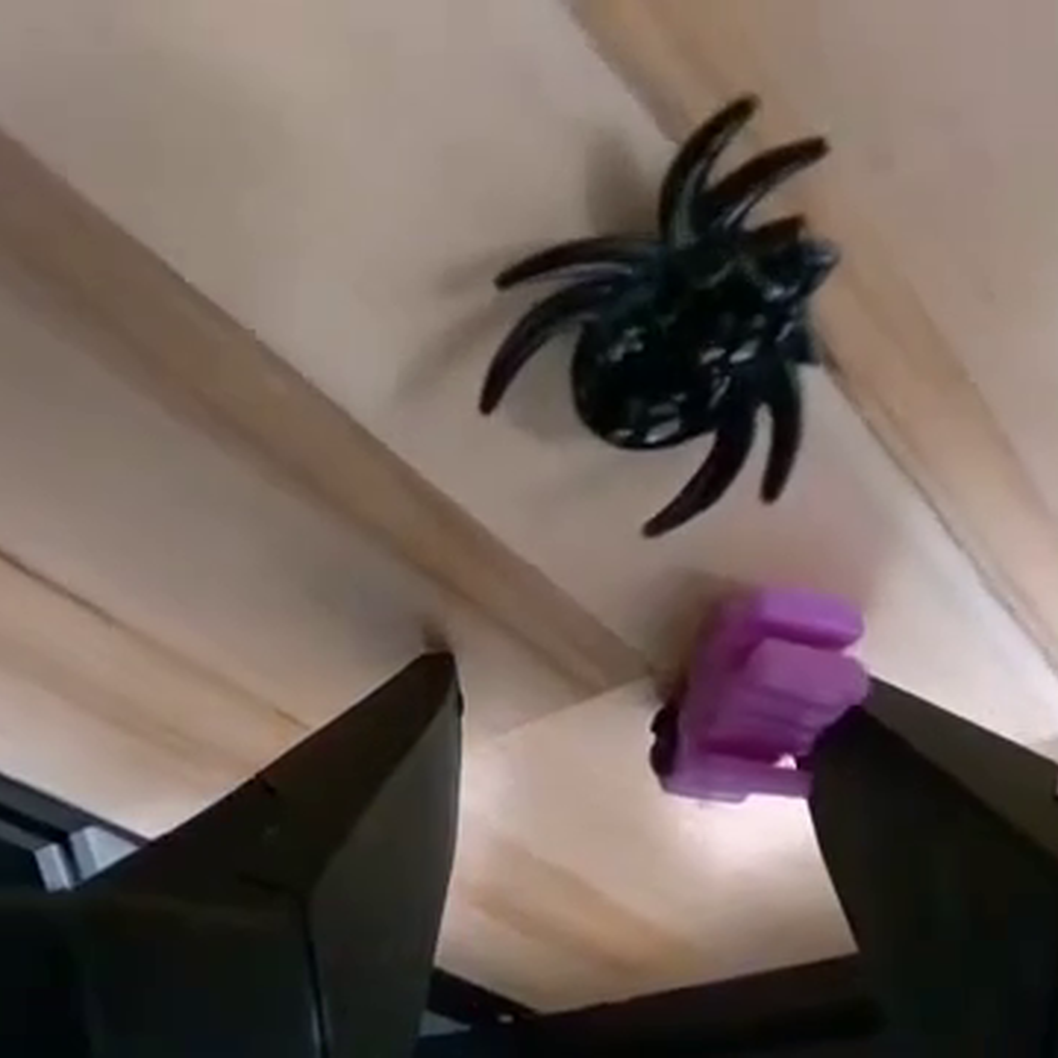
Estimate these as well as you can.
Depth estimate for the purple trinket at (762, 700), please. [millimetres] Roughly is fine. 93 mm
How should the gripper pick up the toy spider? Close gently around its rounded body rather than pulling on its thin legs.
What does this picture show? A dark gripper's two jaws reach over a light wood-look surface, with a small purple plastic piece by the right jaw and a shiny black toy spider beyond it.
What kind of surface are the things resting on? A light wood-look surface
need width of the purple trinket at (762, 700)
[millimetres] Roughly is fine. 15 mm
